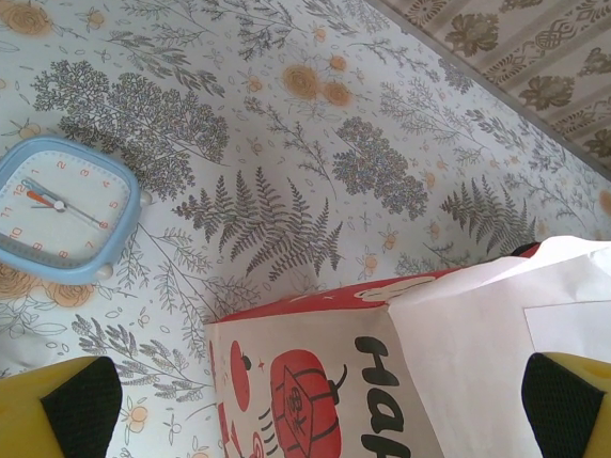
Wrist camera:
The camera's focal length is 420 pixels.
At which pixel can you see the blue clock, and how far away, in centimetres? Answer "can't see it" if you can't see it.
column 52, row 221, 28 cm
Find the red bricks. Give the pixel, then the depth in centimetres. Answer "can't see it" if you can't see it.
can't see it
